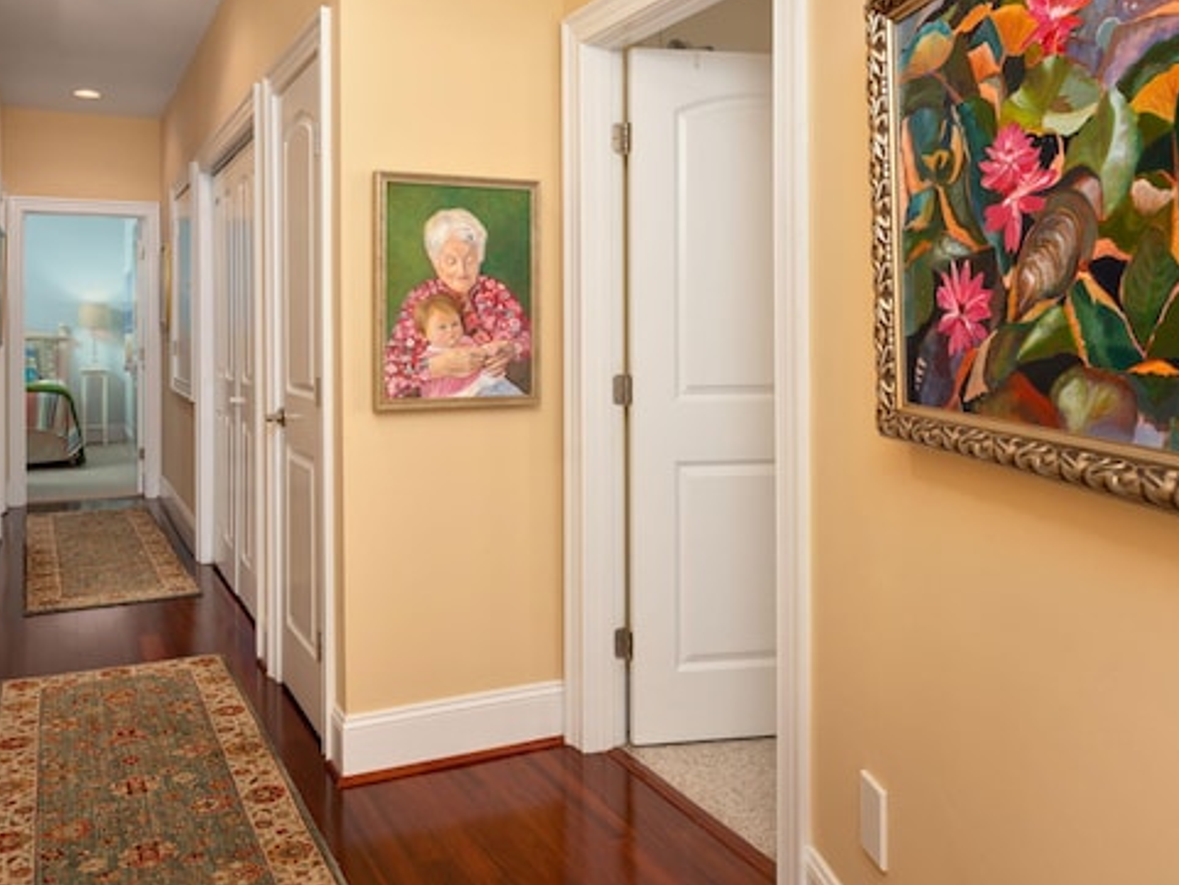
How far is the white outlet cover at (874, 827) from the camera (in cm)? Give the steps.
Opposite edges: (874, 776), (876, 869)
Real size ~ 16.0 cm
Apparent size = sqrt((876 - 874)**2 + (869 - 776)**2) = 93 px
Focal length ~ 970 px
Depth = focal length * real size / apparent size = 970 * 16.0 / 93 = 166.9 cm
